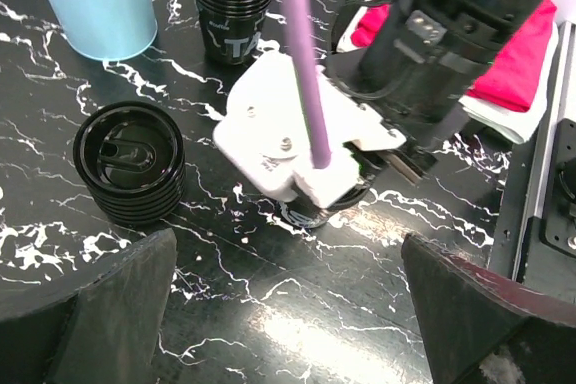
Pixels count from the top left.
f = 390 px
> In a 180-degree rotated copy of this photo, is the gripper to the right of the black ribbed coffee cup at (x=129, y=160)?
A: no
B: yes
A
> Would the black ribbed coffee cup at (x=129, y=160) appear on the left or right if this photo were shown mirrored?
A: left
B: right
B
